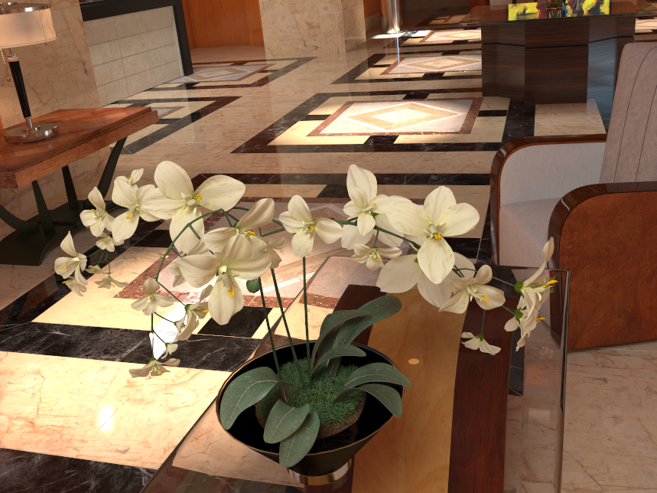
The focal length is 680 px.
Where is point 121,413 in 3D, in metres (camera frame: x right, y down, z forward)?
(-0.69, 0.56, 2.32)

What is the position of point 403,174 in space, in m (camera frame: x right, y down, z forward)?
(0.49, -0.47, 4.40)

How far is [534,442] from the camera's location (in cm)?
128

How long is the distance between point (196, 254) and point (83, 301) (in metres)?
2.39

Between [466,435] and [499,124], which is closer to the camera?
[466,435]

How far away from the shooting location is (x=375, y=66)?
864 cm

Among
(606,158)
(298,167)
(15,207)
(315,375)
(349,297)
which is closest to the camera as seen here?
(315,375)

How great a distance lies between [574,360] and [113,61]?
22.7 feet

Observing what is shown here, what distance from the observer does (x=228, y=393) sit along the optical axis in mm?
1027

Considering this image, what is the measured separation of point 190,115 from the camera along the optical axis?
678 centimetres

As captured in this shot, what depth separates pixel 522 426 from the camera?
1.32m

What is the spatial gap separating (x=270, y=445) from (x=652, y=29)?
10.1 m

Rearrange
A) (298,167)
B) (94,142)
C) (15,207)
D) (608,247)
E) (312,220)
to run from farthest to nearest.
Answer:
1. (298,167)
2. (15,207)
3. (94,142)
4. (608,247)
5. (312,220)

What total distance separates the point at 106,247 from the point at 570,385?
1658 mm

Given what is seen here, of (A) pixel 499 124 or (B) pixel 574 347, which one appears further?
(A) pixel 499 124

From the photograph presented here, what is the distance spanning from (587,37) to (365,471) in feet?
17.1

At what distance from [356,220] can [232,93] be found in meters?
7.01

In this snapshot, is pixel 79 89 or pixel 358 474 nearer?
pixel 358 474

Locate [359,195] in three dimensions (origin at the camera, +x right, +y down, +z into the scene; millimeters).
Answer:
(44, -73, 974)

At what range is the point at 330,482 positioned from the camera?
1236 millimetres

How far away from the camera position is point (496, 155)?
2.78 m

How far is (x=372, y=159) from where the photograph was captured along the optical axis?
188 inches

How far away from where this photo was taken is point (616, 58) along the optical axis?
5886 millimetres
